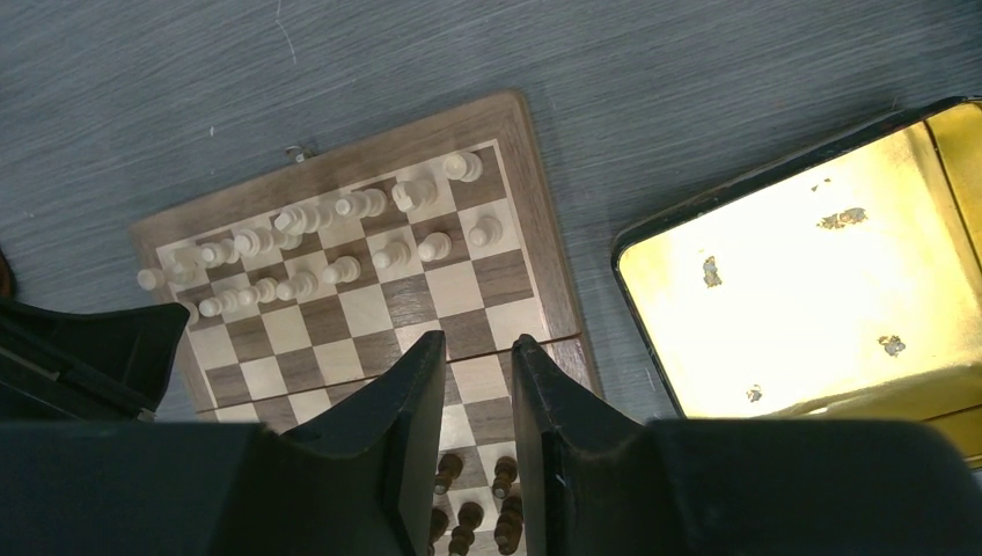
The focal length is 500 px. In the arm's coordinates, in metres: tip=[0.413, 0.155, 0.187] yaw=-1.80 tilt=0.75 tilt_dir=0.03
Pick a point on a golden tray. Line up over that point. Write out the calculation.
Golden tray: at (799, 280)
Going straight down, the gripper lands at: (536, 276)
Error right in the picture ≈ 0.146 m
Error up in the picture ≈ -0.002 m
Picture right, in the arm's axes = (cos(yaw), sin(yaw)) = (cos(-1.80), sin(-1.80)) = (-0.227, -0.974)
Picture up, in the arm's axes = (-sin(yaw), cos(yaw)) = (0.974, -0.227)
Move = error right · picture right + error up · picture up = 0.146 · (-0.227, -0.974) + (-0.002) · (0.974, -0.227) = (-0.035, -0.142) m
New position = tip + move = (0.413, 0.155) + (-0.035, -0.142) = (0.378, 0.013) m
Distance to move = √((-0.035)² + (-0.142)²) = 0.146 m
Lined up to begin with (within 0.02 m)? 0.146 ≥ 0.02, so no
